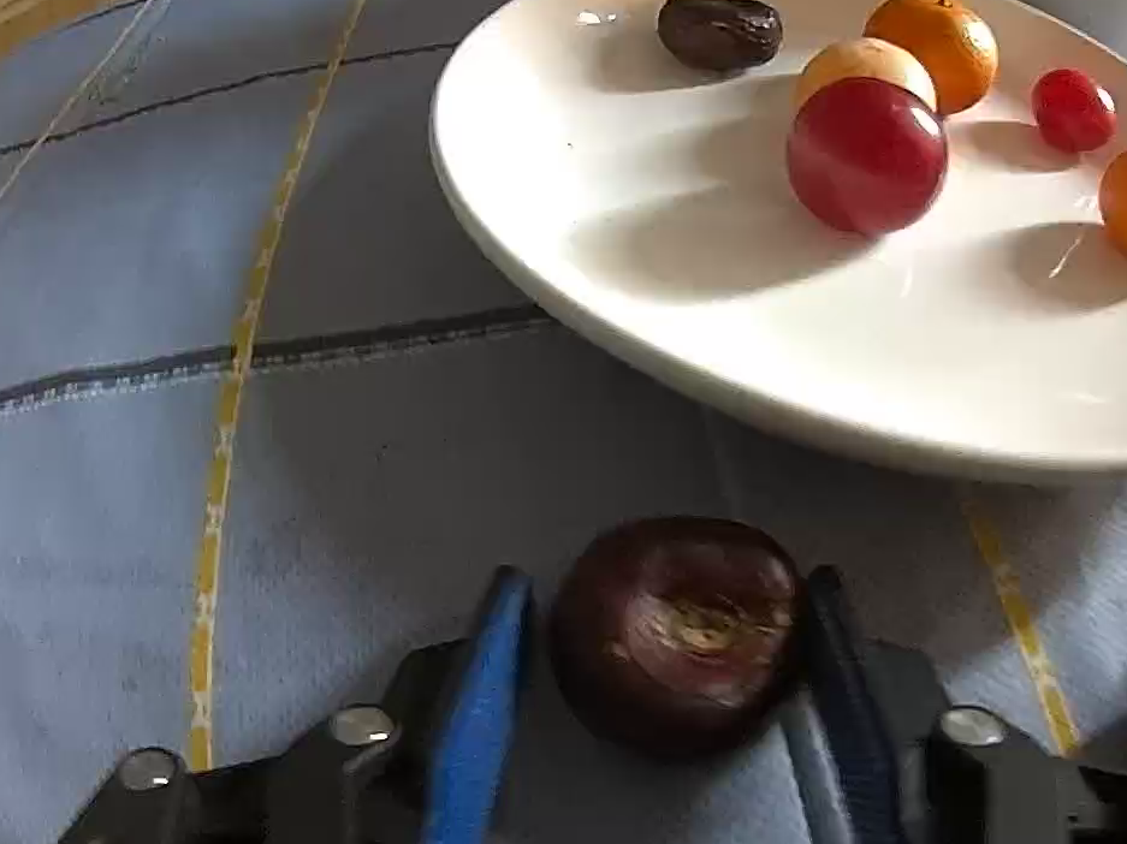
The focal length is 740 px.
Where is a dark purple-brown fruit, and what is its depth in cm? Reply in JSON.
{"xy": [676, 610], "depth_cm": 11.0}
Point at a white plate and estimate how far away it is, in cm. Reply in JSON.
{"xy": [990, 338], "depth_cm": 16.6}
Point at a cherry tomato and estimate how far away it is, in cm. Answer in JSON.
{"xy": [864, 143], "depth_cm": 16.2}
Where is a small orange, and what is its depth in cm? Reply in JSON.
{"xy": [937, 29], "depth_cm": 20.4}
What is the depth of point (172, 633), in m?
0.12
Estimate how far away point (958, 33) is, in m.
0.20
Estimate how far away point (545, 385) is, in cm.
16.1
